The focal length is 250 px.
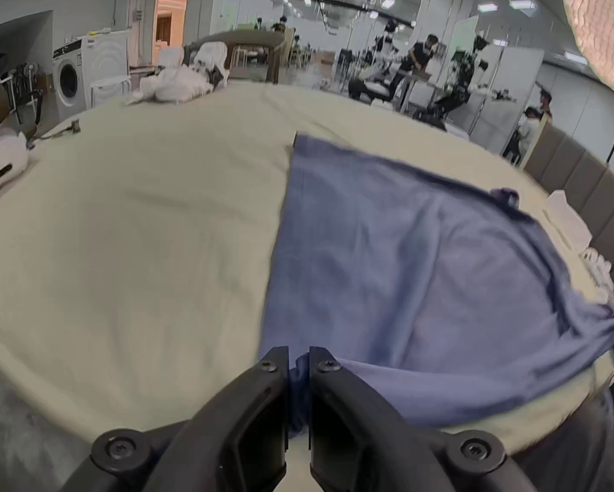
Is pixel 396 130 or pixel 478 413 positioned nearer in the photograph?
pixel 478 413

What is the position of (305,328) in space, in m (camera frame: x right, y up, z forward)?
(-0.001, -0.062, 0.176)

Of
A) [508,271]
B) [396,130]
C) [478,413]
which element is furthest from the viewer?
[396,130]

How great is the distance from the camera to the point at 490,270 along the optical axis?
27.0 cm

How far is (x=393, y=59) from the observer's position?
3.027 m

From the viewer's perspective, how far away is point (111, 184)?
0.250 meters

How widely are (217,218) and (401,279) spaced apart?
19.6 centimetres

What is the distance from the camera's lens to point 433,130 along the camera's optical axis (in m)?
0.896

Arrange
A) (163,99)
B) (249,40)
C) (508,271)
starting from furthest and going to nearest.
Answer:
(249,40), (163,99), (508,271)

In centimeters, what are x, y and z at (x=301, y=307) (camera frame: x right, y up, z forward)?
(-0.4, -4.8, 18.9)

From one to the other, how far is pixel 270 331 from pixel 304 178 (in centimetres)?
22.4

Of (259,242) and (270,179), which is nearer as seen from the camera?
(259,242)

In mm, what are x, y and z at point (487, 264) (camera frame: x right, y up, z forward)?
(248, -26, 277)

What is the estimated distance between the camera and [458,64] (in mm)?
1883

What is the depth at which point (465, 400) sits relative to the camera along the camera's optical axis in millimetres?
131

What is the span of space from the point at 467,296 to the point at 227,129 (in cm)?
47.9

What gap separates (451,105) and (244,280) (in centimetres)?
306.8

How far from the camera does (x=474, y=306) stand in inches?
8.67

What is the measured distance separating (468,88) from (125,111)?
301.9 cm

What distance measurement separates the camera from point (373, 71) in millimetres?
3262

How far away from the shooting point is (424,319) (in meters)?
0.194

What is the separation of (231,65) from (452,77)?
7.993 feet

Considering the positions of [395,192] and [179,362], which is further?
[395,192]
